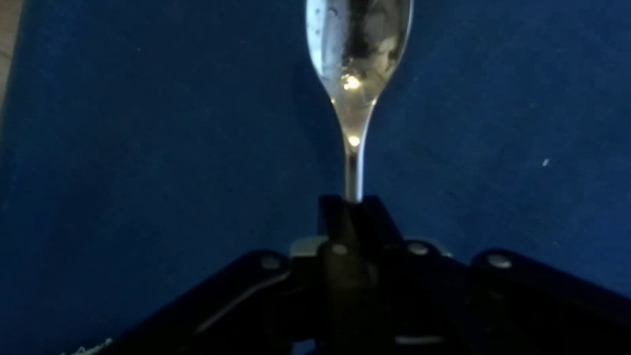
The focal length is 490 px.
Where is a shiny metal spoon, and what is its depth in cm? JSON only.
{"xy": [358, 10], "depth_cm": 15.5}
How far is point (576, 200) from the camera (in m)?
0.20
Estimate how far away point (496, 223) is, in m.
0.20
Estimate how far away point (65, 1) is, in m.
0.19
